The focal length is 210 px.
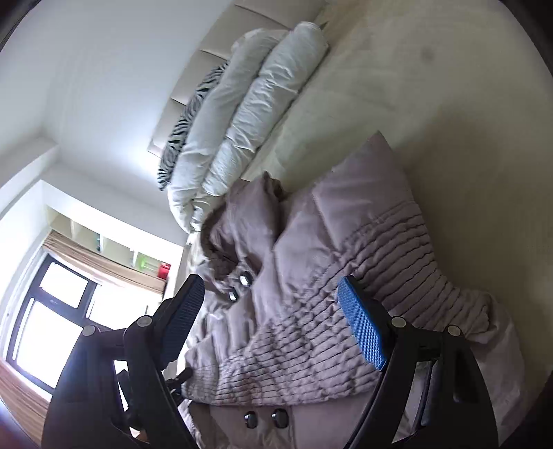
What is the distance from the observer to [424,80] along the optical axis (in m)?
0.162

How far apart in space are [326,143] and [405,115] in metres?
0.149

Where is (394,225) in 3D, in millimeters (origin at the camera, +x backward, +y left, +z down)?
(-107, -70, 2)

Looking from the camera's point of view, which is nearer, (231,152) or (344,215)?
(344,215)

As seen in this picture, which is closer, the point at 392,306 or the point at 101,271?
the point at 392,306

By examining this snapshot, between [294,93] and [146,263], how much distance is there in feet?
7.480

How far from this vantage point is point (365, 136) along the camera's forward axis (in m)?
0.239

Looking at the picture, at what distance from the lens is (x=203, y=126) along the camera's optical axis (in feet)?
2.105

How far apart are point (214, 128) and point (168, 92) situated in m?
1.170

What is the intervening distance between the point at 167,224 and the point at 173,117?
1040 mm

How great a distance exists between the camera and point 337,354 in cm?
10.6

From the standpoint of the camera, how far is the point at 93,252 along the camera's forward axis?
5.914 feet

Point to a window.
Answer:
[52, 311]

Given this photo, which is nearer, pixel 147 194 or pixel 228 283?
pixel 228 283

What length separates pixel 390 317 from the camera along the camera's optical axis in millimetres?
72

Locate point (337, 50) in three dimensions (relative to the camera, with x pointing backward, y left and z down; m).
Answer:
(-0.429, -0.183, -0.477)

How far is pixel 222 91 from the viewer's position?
57.6 cm

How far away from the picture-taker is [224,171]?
0.726 meters
